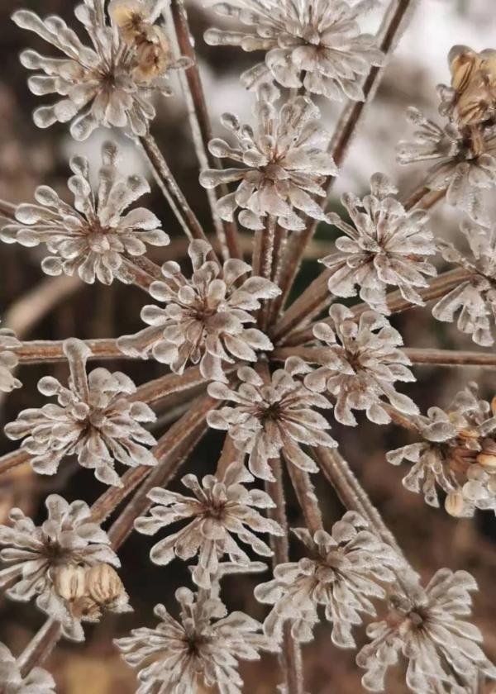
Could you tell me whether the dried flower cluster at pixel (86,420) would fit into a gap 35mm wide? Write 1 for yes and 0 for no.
1
